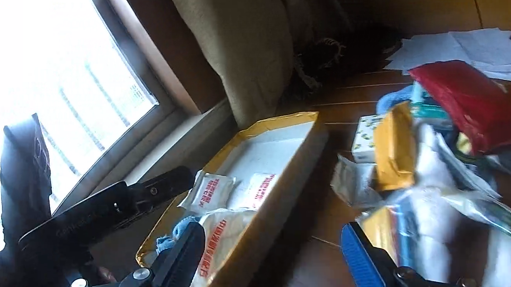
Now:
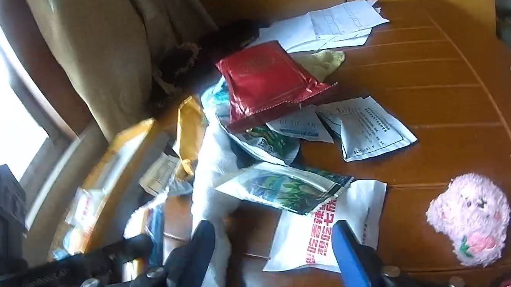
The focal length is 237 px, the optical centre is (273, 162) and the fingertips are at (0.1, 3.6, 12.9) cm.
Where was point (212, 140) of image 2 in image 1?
[436, 155]
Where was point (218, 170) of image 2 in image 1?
[444, 188]
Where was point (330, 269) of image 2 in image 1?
out of view
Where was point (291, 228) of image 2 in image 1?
[502, 253]
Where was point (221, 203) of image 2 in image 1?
[452, 224]
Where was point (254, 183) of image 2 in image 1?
[483, 208]
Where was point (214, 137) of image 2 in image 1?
[435, 152]
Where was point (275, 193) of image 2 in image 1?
[500, 219]
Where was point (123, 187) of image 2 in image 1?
[287, 180]
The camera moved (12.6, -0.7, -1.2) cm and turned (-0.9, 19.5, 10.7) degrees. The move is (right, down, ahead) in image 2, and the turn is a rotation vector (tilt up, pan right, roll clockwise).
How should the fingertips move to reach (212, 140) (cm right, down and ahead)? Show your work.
Same point in image 1: (436, 155)
Lens distortion: too large to triangulate
Depth by eye ≈ 20.9 cm
Right of the camera = (x - centre x) × depth / focal length = (212 - 273) × 20.9 / 237 = -5.4 cm
Down from the camera = (y - centre y) × depth / focal length = (140 - 162) × 20.9 / 237 = -1.9 cm
From the fingertips = (right, down, depth) - fingertips = (-5.4, -1.9, 20.9) - (0.1, 3.6, 12.9) = (-5.5, -5.5, 8.0) cm
Between the fingers? no
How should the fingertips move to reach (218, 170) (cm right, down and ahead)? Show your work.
Same point in image 1: (444, 188)
Lens distortion: too large to triangulate
Depth by eye ≈ 19.2 cm
Right of the camera = (x - centre x) × depth / focal length = (218 - 273) × 19.2 / 237 = -4.5 cm
Down from the camera = (y - centre y) × depth / focal length = (170 - 162) × 19.2 / 237 = 0.6 cm
From the fingertips = (right, down, depth) - fingertips = (-4.5, 0.6, 19.2) - (0.1, 3.6, 12.9) = (-4.6, -3.0, 6.3) cm
Between the fingers? no
